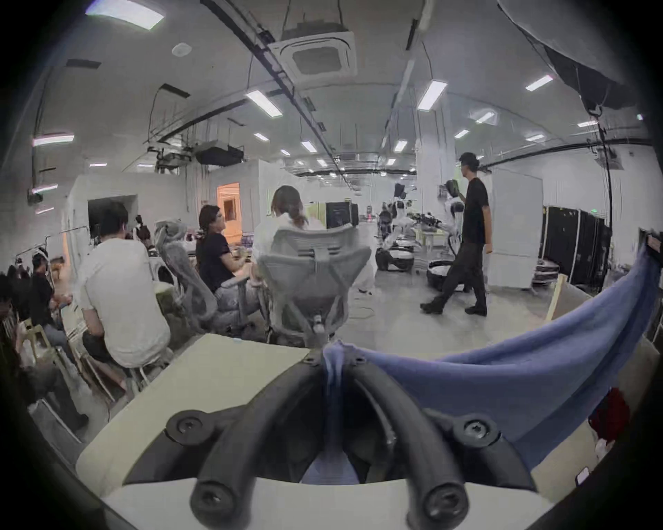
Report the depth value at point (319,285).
0.88m

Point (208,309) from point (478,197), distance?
2.35m

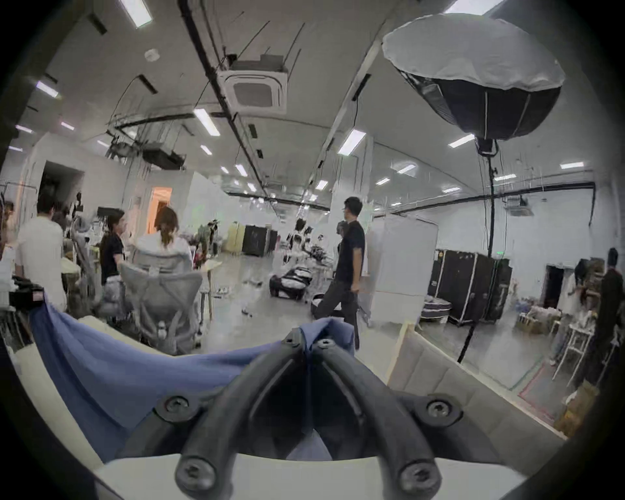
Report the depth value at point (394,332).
2.51m

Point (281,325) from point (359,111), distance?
5.45m

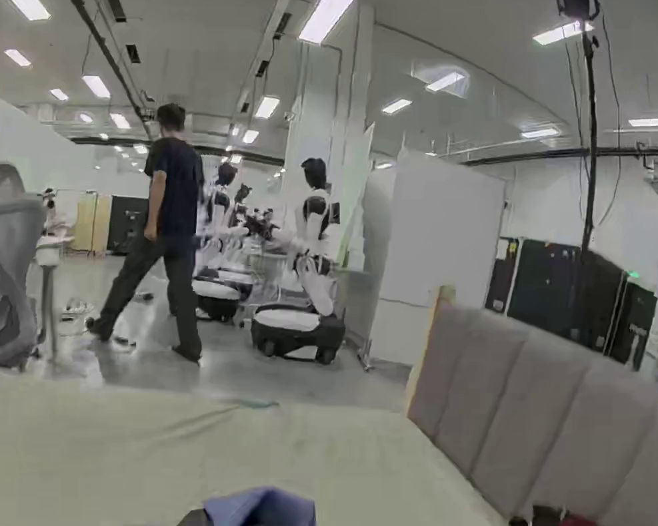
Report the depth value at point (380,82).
6.54m

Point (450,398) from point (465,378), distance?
0.07m

